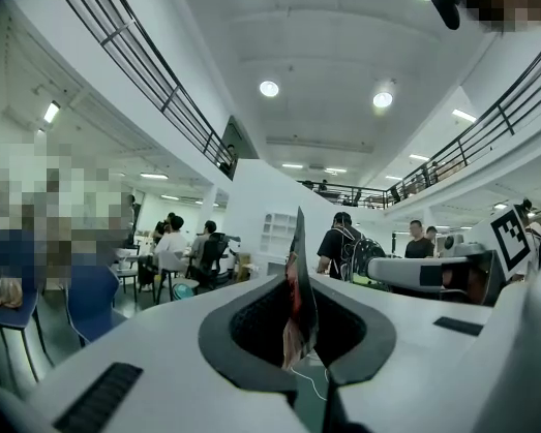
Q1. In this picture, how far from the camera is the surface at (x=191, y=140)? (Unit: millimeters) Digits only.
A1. 3484

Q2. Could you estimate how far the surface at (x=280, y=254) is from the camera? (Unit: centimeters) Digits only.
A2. 450.8

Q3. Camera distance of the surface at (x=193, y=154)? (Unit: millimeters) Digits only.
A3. 3323

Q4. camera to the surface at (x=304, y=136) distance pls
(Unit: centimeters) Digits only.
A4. 668.4

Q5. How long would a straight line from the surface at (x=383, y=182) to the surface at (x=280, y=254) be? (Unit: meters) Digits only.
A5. 8.650

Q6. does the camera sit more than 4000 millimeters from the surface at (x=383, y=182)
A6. Yes

